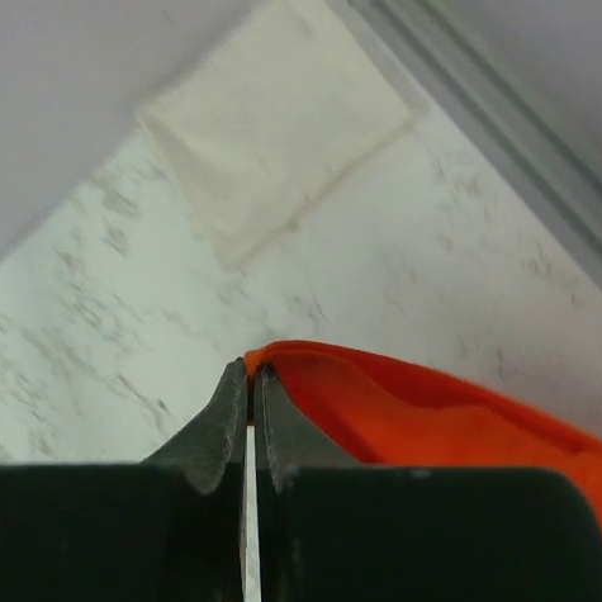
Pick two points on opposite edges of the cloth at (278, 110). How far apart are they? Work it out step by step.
Actual span: about 23.5 cm
Edges: (181, 191), (358, 45)
Span in pixels = sqrt((358 - 181)^2 + (191 - 45)^2) = 229 px
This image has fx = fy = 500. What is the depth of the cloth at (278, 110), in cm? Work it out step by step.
Distance = focal length * actual span / span in pixels = 500 * 23.5 / 229 = 51.3 cm
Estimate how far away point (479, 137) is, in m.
0.442
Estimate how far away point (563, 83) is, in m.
0.399
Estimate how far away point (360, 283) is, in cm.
46.6
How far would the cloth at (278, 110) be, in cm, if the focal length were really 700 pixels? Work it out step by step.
Distance = focal length * actual span / span in pixels = 700 * 23.5 / 229 = 71.8 cm
